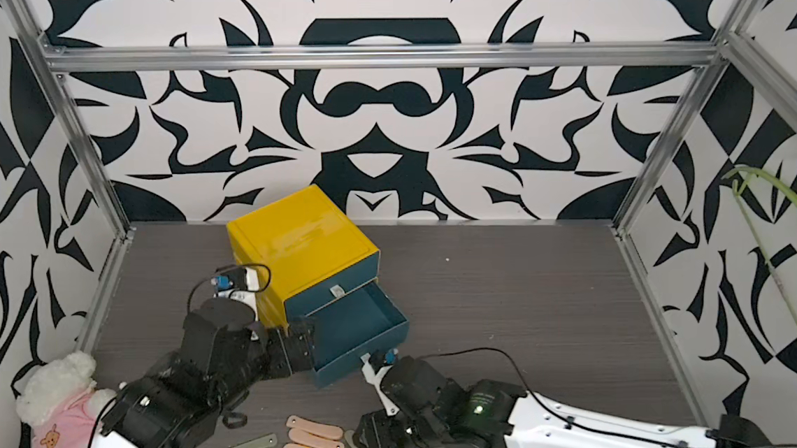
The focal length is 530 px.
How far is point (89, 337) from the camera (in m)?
1.095
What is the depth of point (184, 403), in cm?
51.2
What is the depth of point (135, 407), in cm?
49.4
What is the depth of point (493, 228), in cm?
123.5
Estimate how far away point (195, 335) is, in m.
0.512
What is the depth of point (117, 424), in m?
0.488
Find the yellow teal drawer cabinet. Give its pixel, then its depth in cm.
(324, 272), 85.5 cm
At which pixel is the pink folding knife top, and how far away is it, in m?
(312, 425), 0.917 m
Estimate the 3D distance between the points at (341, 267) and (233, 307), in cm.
32.1
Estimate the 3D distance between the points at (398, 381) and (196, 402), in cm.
22.6
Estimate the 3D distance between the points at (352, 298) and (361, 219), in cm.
38.0
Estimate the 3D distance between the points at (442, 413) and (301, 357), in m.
0.180
